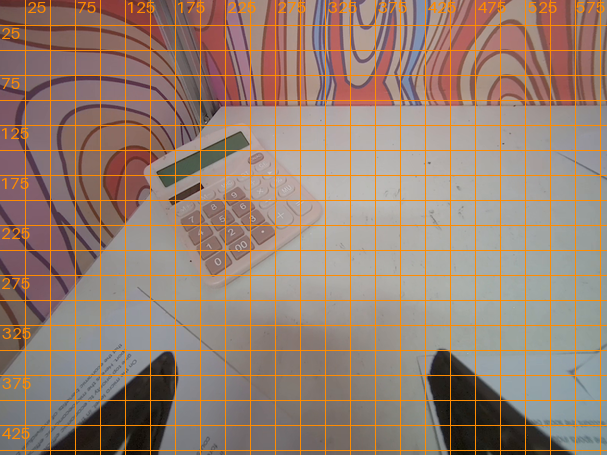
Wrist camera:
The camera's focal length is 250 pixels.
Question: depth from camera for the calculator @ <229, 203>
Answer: It's about 0.240 meters away.

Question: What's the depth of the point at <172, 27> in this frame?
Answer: About 0.364 meters.

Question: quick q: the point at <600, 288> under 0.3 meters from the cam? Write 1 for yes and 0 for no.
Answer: 1

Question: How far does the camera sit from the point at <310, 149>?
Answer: It's roughly 0.323 meters from the lens.

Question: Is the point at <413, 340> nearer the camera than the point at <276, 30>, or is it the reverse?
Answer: That's the point at <413, 340>.

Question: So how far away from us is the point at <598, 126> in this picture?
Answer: That's 0.291 meters.

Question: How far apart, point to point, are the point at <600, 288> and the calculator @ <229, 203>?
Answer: I'd say 0.287 meters.

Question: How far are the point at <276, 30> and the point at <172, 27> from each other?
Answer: Straight line: 0.151 meters.

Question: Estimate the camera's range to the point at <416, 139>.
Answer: Its depth is about 0.313 meters.

